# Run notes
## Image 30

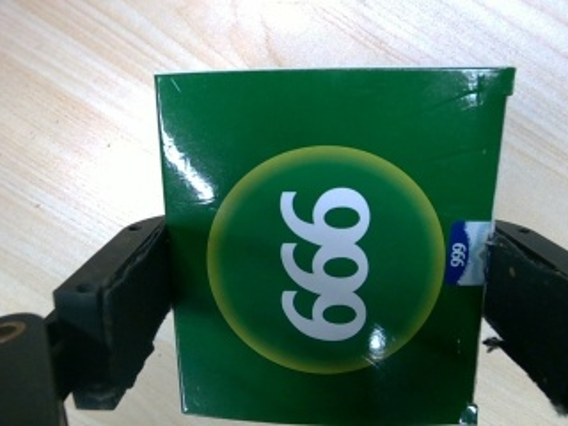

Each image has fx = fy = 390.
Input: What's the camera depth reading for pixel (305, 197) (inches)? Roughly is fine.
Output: 3in
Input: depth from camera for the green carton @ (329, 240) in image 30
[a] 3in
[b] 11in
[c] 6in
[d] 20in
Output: [a]
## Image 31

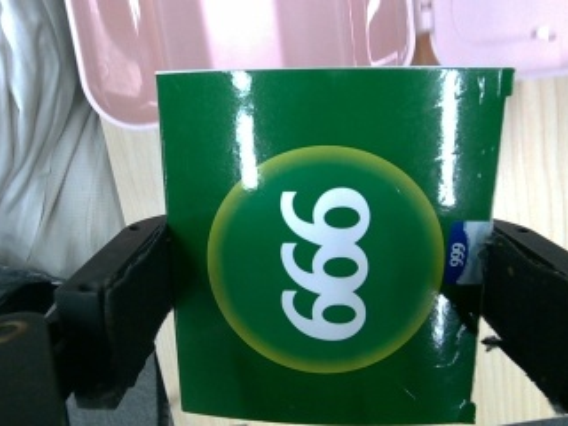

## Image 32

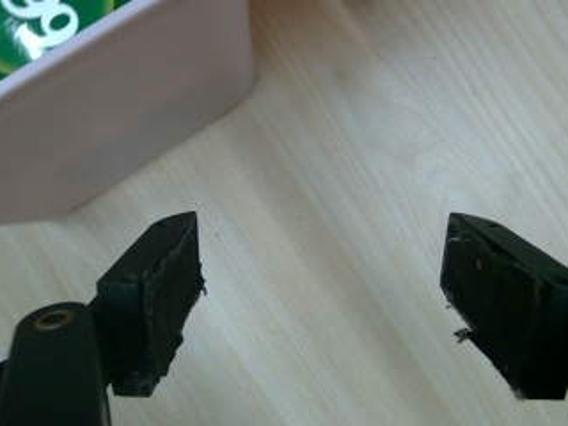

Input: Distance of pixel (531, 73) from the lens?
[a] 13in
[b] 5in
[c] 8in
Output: [c]
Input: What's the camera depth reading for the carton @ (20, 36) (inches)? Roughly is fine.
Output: 5in
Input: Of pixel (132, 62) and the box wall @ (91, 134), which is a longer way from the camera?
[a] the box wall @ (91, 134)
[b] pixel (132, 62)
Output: [a]
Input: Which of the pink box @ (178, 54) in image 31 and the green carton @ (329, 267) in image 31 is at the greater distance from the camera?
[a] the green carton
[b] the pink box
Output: [b]
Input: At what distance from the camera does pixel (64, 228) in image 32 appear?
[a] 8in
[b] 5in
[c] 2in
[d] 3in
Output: [a]
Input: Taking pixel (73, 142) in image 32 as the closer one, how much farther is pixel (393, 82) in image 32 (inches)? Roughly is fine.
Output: 3in
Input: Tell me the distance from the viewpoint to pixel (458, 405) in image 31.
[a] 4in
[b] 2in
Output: [a]
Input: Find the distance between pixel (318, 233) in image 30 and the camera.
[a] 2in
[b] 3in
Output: [b]
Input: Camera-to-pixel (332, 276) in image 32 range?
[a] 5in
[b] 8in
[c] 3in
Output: [b]
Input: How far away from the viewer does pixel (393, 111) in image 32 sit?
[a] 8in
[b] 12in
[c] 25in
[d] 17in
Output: [a]
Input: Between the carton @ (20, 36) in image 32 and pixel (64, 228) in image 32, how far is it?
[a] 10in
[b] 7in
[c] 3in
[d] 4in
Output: [d]
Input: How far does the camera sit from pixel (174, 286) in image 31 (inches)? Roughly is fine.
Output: 4in
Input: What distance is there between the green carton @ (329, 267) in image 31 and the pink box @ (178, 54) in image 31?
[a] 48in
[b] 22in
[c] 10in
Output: [c]
